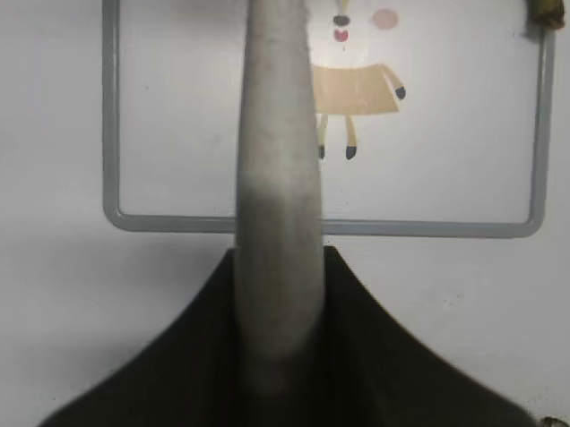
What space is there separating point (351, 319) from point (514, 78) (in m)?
0.19

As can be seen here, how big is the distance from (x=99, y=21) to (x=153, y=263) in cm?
12.1

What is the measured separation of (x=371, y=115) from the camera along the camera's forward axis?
215 mm

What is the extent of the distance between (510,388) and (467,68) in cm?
17.6

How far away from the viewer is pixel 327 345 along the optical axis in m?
0.09

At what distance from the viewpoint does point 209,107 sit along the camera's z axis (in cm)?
21.2

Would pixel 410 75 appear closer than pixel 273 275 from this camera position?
No

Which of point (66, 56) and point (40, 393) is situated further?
point (40, 393)

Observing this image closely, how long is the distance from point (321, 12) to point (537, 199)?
0.14 meters

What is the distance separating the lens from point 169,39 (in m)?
0.21

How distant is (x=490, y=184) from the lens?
224mm

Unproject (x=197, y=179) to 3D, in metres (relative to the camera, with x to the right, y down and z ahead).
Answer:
(-0.043, -0.017, 0.217)

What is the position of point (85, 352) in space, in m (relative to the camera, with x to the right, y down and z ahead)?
(-0.104, 0.072, 0.235)

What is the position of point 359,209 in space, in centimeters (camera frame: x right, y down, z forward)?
(3.8, -0.2, 22.3)

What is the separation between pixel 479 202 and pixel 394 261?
5.2 cm

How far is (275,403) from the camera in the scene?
0.08 metres

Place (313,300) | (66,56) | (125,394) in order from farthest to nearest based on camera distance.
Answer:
(66,56) → (313,300) → (125,394)

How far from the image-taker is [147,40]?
0.21 metres

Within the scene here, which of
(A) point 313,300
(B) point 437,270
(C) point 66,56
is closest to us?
(A) point 313,300

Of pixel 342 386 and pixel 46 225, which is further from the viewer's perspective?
pixel 46 225

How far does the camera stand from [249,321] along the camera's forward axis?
0.08m

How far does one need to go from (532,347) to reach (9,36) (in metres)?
0.31

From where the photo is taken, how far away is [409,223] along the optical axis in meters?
0.23
